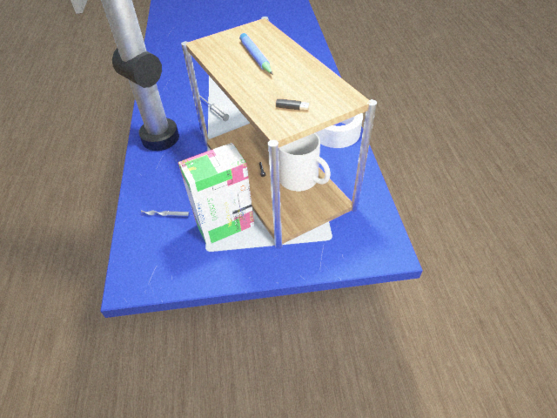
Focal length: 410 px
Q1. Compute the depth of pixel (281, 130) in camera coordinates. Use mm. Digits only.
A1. 590

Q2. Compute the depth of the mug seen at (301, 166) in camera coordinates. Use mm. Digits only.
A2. 782

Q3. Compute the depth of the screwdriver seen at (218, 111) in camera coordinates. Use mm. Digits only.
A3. 1006

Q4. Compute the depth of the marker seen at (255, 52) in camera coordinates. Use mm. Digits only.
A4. 703

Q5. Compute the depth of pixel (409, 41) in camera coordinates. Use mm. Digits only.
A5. 2511

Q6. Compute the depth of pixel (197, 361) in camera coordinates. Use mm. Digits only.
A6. 1292

